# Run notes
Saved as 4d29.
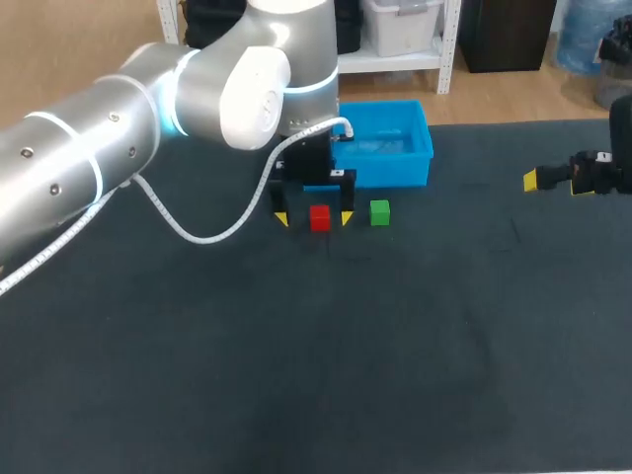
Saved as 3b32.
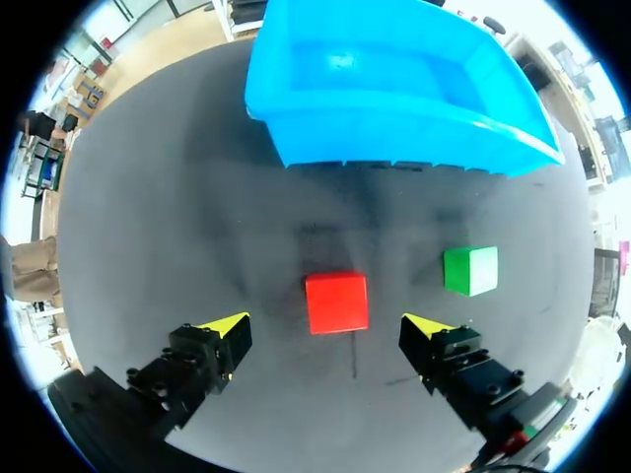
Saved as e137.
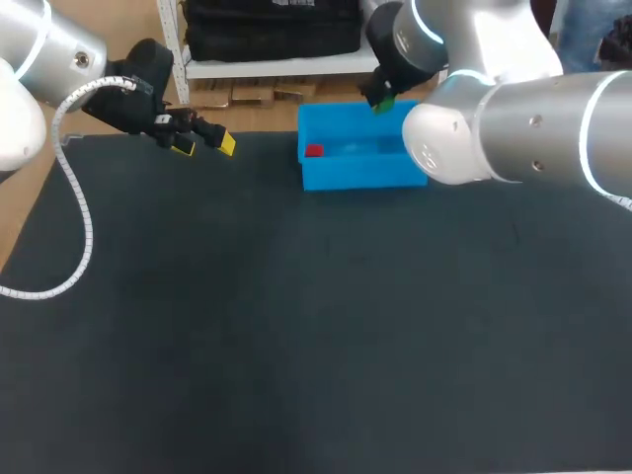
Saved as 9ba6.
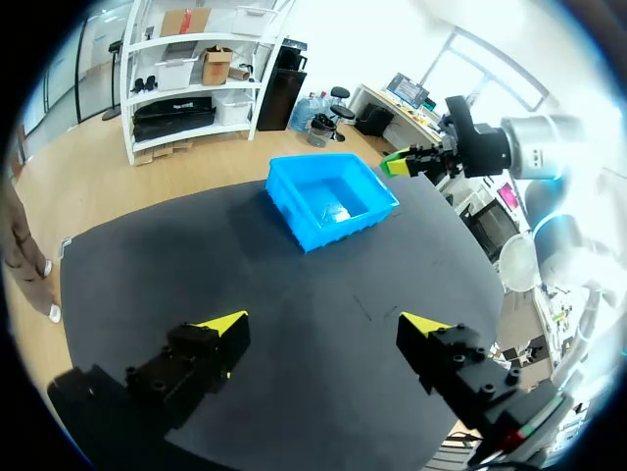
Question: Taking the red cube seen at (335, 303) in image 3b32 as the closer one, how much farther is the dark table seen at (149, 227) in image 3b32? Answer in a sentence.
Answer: The dark table seen at (149, 227) in image 3b32 is 20 mm farther back.

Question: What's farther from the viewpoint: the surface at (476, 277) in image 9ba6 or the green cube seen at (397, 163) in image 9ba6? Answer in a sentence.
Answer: It's the surface at (476, 277) in image 9ba6.

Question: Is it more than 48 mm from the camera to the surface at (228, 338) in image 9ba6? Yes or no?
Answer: yes

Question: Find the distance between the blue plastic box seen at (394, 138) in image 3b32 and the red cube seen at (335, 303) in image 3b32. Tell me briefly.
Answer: ~88 mm

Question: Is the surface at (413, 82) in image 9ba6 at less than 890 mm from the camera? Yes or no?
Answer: no

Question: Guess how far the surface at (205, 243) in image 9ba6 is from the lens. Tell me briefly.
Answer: 280 mm.

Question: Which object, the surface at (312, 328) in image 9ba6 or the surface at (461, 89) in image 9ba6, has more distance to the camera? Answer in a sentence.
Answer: The surface at (461, 89) in image 9ba6 is farther.

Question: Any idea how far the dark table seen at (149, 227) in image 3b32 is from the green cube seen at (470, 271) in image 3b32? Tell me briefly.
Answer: Estimated: 228 mm.

